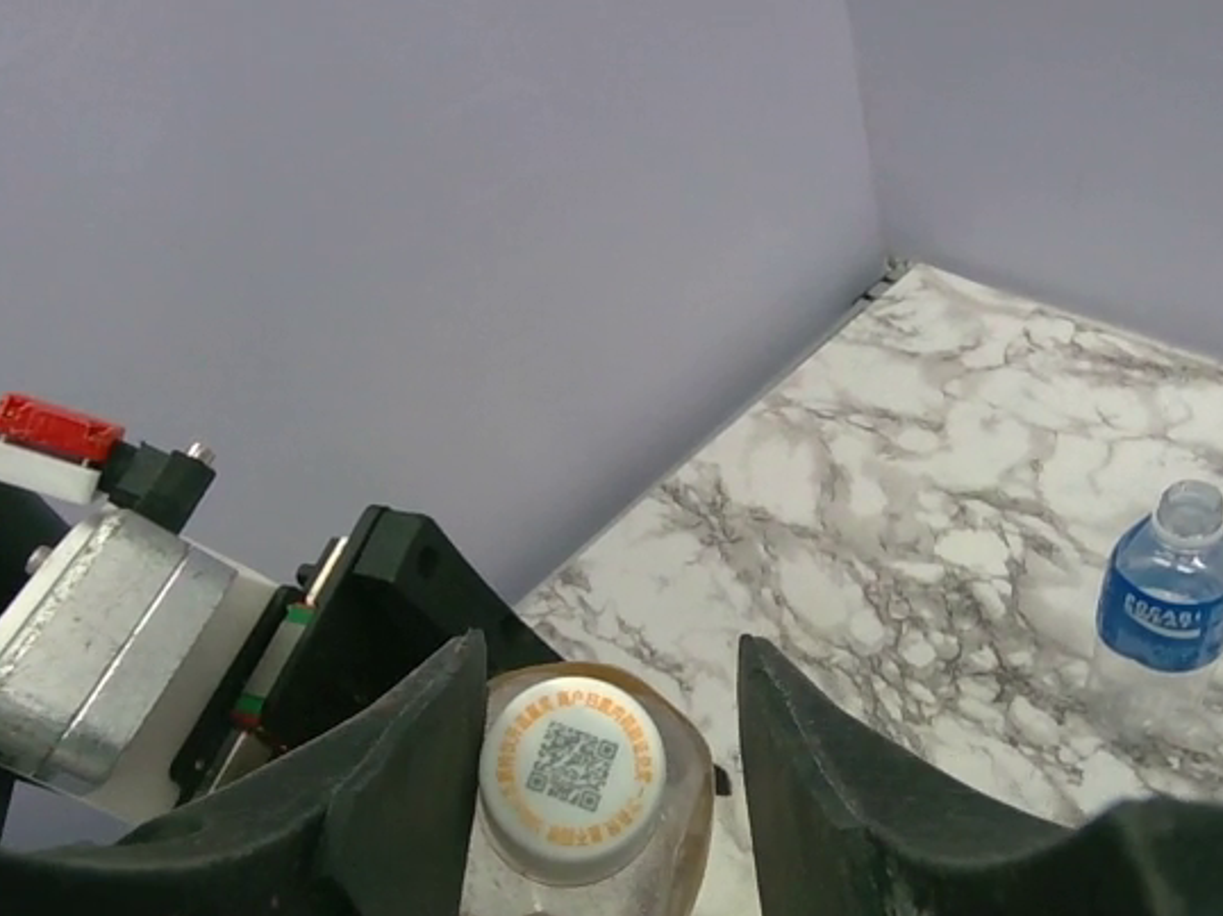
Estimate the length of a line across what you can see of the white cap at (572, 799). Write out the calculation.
Real size ≈ 3.2 cm
Edge pixels: (572, 676), (572, 885)
Size in the image = 885 − 676 = 209 px
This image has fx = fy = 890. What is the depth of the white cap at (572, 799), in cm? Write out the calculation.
Distance from the camera = focal length × real size / size in the image = 890 × 3.2 / 209 = 13.6 cm
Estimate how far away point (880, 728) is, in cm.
62.2
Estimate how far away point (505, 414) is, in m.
0.73
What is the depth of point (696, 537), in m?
0.78
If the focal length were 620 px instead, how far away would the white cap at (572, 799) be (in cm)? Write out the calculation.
Distance from the camera = focal length × real size / size in the image = 620 × 3.2 / 209 = 9.5 cm
